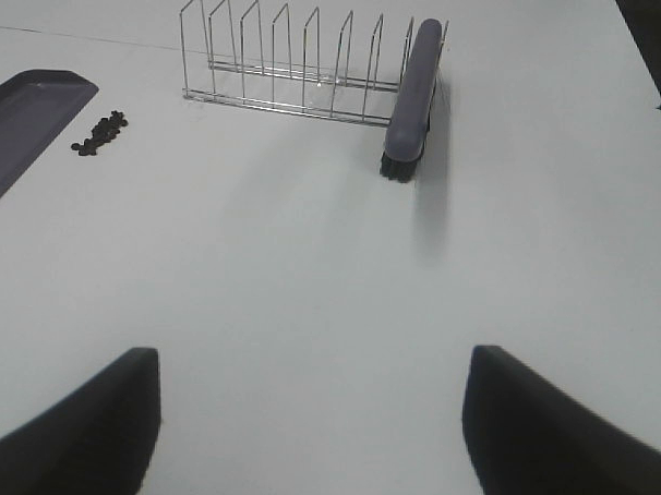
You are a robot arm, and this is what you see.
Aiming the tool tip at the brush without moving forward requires 10 cm to the right and 2 cm up.
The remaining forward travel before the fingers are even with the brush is 43 cm.
